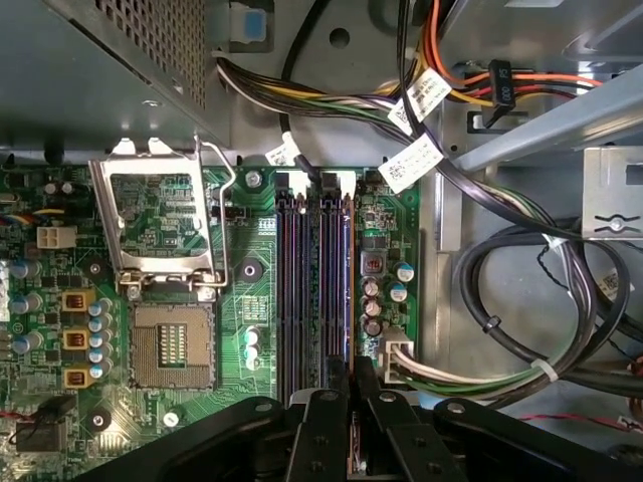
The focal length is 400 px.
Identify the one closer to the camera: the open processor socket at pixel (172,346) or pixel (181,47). pixel (181,47)
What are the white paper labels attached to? The white labels are attached to the cables.
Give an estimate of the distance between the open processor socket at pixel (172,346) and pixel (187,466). 11.8 cm
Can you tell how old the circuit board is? No, I can't tell its age.
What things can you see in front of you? I can see a green circuit board, a processor socket, memory slots, bundled cables with white labels, a metal case and a black gripper.
